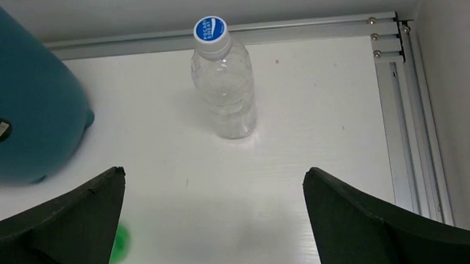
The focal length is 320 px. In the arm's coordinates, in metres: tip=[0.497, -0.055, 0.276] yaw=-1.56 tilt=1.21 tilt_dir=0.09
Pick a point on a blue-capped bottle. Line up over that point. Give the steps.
Blue-capped bottle: at (222, 70)
Going straight down, the gripper lands at: (256, 217)
Error right in the image ≈ -0.015 m
Error up in the image ≈ 0.121 m
Image right, in the arm's axes = (cos(yaw), sin(yaw)) = (cos(-1.56), sin(-1.56)) = (0.011, -1.000)
Image up, in the arm's axes = (-sin(yaw), cos(yaw)) = (1.000, 0.011)
Move = error right × image right + error up × image up = -0.015 × (0.011, -1.000) + 0.121 × (1.000, 0.011) = (0.121, 0.016) m
New position = tip + move = (0.497, -0.055) + (0.121, 0.016) = (0.618, -0.039) m
Distance to move = √(0.121² + 0.016²) = 0.122 m
Already lined up (within 0.02 m)? 0.122 ≥ 0.02, so no
